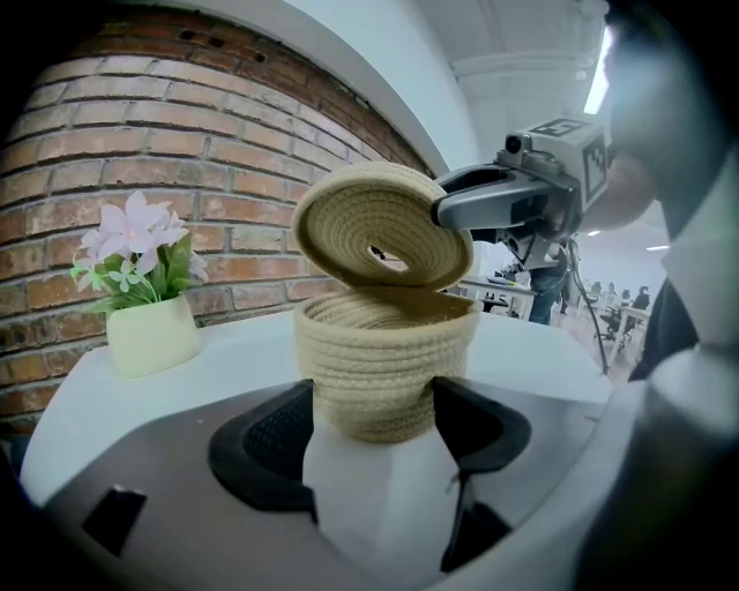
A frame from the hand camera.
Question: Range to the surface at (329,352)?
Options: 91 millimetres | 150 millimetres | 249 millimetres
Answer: 91 millimetres

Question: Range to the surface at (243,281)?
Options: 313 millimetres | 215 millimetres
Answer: 313 millimetres

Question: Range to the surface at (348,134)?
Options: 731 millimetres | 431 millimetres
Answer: 431 millimetres

